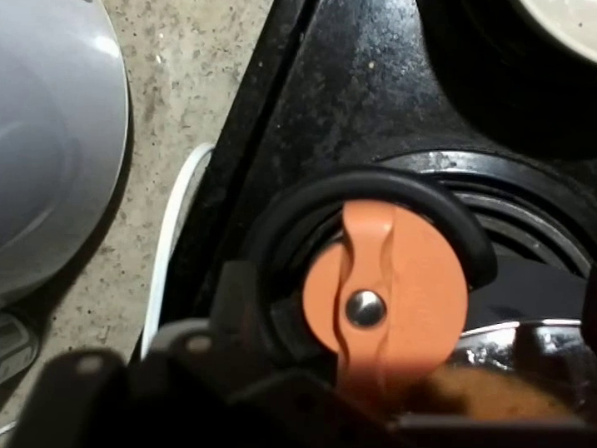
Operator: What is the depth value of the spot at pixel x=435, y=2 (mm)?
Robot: 331 millimeters
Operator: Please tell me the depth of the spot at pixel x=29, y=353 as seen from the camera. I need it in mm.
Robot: 408 millimeters
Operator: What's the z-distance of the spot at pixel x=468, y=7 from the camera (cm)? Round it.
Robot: 32 centimeters
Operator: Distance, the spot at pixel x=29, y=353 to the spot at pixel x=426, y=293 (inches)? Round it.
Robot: 12 inches
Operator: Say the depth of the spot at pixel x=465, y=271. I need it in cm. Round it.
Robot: 19 centimeters
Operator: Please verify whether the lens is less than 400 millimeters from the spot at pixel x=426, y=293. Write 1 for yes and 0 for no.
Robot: 1
